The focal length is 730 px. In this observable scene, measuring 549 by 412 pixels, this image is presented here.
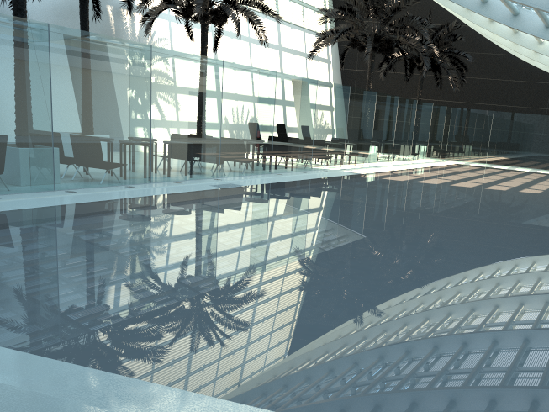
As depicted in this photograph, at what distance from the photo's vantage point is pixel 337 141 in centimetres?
2534

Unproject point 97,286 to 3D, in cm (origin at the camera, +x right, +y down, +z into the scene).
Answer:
(-163, 74, 692)

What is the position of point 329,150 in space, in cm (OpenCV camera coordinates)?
(179, -176, 2476)

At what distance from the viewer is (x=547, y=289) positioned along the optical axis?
8243mm

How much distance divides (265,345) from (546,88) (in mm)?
36840

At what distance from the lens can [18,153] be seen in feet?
41.4

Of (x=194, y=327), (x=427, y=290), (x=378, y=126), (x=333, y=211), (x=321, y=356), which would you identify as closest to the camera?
(x=321, y=356)

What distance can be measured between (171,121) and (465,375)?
40.4 ft

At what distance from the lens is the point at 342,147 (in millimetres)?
25840

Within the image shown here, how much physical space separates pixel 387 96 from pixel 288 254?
69.6 ft

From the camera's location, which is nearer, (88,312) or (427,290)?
(88,312)

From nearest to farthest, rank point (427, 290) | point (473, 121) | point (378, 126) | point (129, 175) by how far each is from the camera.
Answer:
point (427, 290), point (129, 175), point (378, 126), point (473, 121)

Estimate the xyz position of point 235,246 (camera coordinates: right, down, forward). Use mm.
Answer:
(-493, 520, 9520)

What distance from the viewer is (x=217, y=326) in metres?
5.85

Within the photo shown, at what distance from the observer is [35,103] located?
1290 cm

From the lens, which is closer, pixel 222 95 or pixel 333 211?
pixel 333 211

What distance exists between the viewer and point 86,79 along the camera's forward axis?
550 inches

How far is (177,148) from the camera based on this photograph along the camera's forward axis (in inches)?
660

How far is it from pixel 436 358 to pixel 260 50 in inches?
1194

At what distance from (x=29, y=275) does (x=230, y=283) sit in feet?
6.21

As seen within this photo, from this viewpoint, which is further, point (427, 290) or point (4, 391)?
point (427, 290)

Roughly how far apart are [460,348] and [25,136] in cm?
919

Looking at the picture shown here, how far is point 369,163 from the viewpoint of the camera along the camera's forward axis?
28.6 meters
